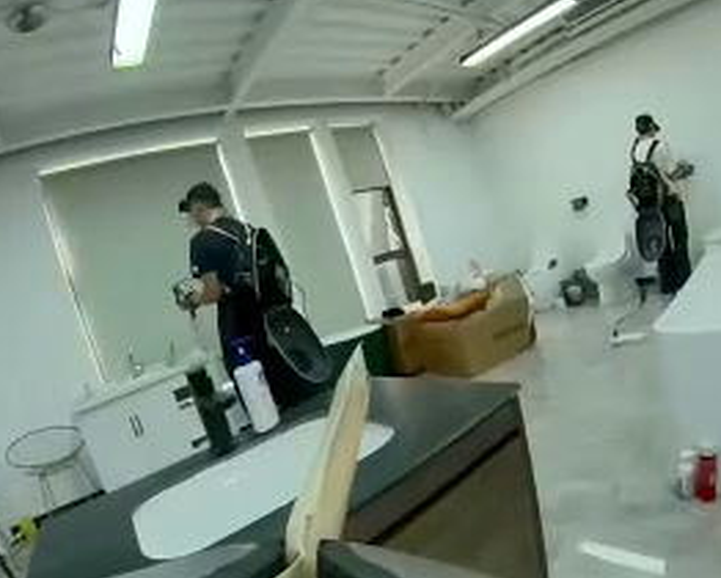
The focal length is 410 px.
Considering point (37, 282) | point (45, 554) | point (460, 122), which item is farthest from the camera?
point (460, 122)

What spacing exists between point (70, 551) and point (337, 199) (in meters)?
4.044

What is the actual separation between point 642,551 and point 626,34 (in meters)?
4.563

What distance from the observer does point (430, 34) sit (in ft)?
12.312

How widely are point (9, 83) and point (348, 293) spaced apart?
132.30 inches

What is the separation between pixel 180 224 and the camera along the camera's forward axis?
132.44 inches

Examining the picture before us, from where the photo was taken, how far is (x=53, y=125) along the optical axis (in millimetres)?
2586

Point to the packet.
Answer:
(328,455)

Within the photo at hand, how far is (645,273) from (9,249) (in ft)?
19.040

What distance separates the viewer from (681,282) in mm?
3482

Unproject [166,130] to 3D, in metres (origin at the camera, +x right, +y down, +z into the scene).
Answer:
(-1.667, -1.440, 3.358)

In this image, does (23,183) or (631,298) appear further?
(631,298)

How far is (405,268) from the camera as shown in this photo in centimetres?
490.5

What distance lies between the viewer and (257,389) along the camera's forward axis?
0.836m

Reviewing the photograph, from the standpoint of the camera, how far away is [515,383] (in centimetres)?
71.8

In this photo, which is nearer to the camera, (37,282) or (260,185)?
(37,282)

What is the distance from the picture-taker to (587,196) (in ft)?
14.609

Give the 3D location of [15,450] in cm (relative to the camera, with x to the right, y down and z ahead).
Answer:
(-245.8, 111.2, 222.5)
